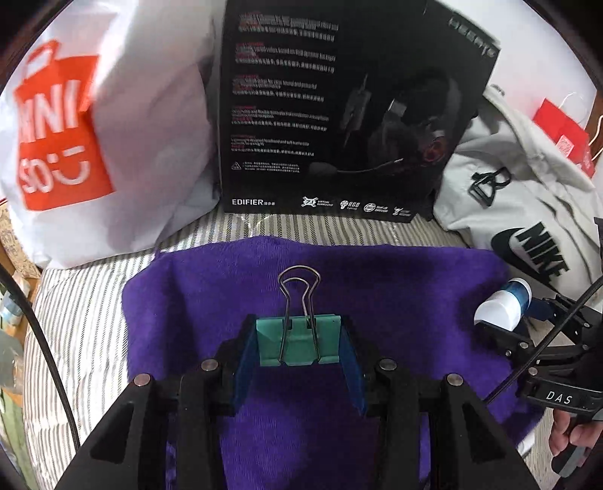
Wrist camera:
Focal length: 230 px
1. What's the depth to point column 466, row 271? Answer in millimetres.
193 mm from the camera.
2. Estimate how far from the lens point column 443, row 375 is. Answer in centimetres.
Maybe 14.8 cm.
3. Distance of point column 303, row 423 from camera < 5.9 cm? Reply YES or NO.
NO
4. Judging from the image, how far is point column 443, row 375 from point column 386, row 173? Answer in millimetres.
The distance is about 185 mm.
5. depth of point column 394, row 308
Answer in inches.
7.0 in, roughly.
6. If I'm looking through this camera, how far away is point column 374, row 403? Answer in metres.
That's 0.060 m.
